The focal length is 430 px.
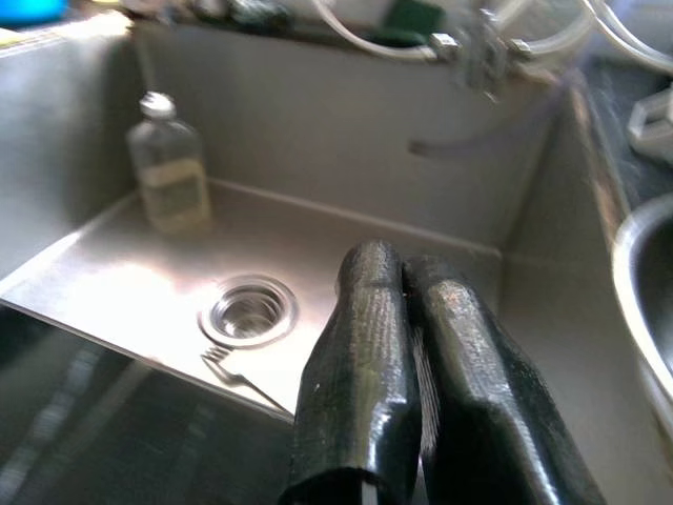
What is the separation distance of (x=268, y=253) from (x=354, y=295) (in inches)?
19.15

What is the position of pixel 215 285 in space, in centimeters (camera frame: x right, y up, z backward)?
(-14.6, -5.1, -49.9)

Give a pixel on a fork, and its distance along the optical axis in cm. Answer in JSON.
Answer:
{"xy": [237, 372], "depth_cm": 41.1}

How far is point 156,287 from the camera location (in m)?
0.489

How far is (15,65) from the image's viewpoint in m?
0.418

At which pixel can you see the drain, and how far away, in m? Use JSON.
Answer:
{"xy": [249, 307], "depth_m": 0.480}

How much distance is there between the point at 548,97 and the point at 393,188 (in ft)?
0.681

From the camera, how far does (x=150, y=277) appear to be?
501 millimetres

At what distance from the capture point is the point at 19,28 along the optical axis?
17.59 inches

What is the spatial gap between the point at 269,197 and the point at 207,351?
0.276m

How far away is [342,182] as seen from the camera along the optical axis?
22.77 inches

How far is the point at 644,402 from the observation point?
5.33 inches

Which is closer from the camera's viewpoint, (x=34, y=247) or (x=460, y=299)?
(x=460, y=299)

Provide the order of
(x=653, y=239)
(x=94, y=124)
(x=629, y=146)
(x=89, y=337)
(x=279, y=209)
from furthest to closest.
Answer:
(x=279, y=209)
(x=94, y=124)
(x=89, y=337)
(x=629, y=146)
(x=653, y=239)

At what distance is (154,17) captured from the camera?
1.726ft

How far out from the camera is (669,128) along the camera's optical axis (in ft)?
0.824

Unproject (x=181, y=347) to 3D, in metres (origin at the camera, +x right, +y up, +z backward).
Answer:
(-0.160, -0.108, -0.429)

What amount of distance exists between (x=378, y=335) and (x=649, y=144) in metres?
0.282

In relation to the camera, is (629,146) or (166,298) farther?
(166,298)
